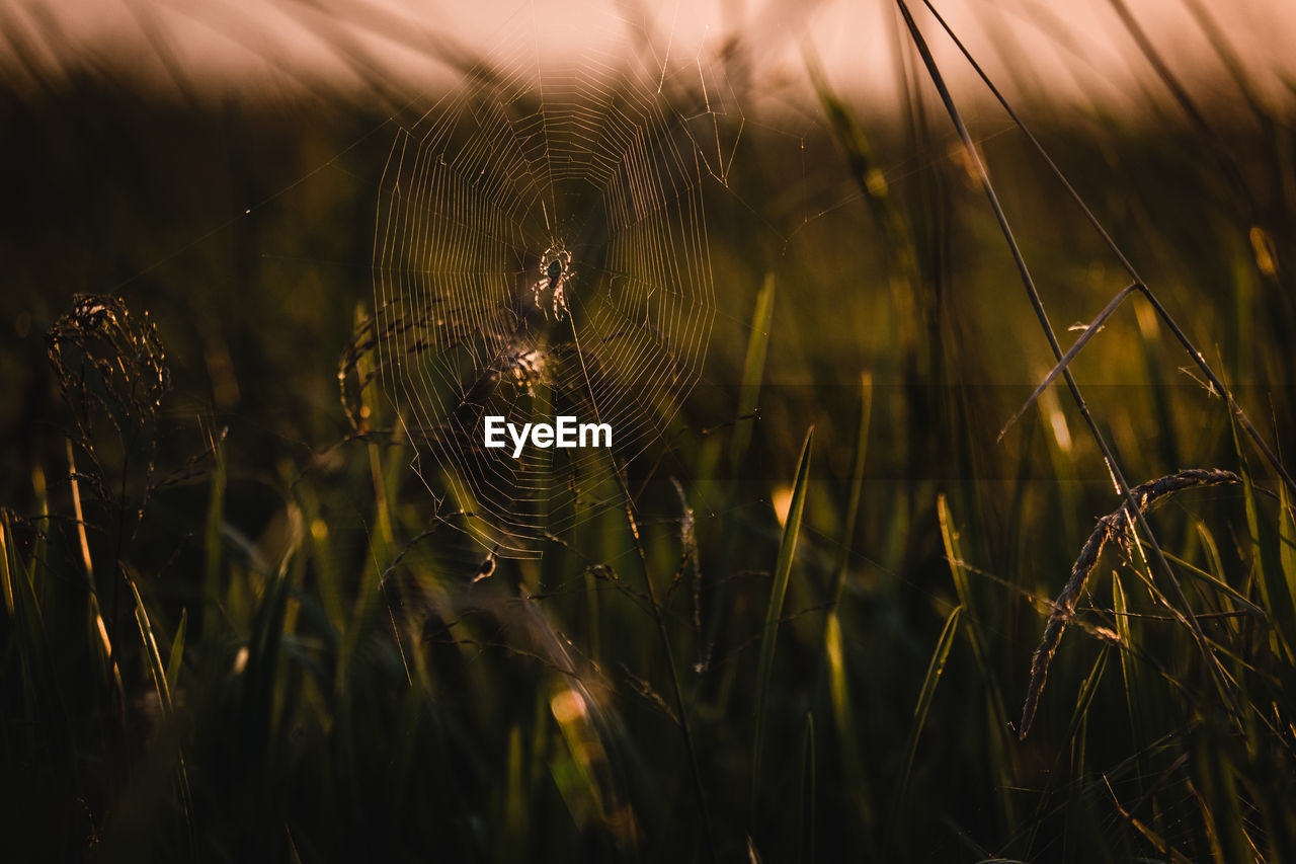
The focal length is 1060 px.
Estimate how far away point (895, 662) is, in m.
0.801
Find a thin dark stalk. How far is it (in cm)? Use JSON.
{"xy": [670, 666], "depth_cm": 49.7}
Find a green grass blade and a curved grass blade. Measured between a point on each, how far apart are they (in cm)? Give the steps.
Green grass blade: at (776, 617), depth: about 60.9 cm
Curved grass blade: at (925, 702), depth: about 58.9 cm
Difference across the image: about 9.2 cm
Depth difference = 60.9 - 58.9 = 2.0 cm
Total distance = sqrt(difference across the image^2 + depth difference^2) = sqrt(9.2^2 + 2.0^2) = 9.4 cm
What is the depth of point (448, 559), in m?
0.865
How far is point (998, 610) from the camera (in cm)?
73.4
